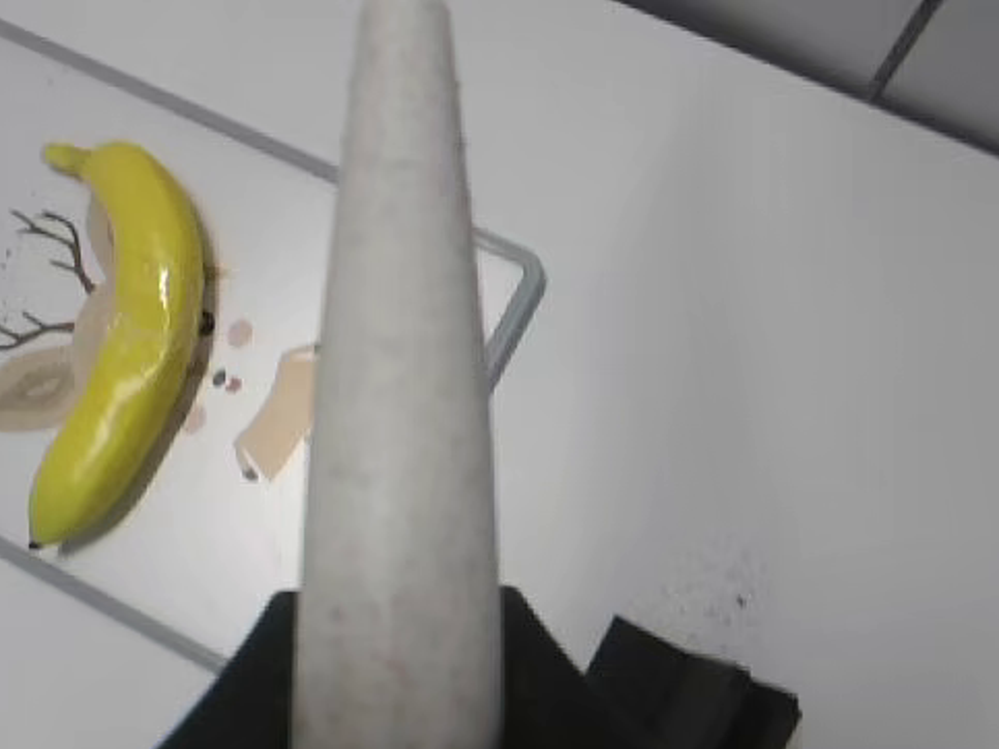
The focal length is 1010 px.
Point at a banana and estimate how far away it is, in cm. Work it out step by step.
Pixel: (96, 458)
Opposite edges: (112, 507), (127, 143)
Size in the image = √((127 − 112)² + (507 − 143)²) = 364 px
Actual size ≈ 15.4 cm
Depth = focal length × actual size / size in the image = 1010 × 15.4 / 364 = 42.7 cm
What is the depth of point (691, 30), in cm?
44.1
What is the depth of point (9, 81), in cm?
47.2
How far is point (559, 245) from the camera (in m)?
0.430
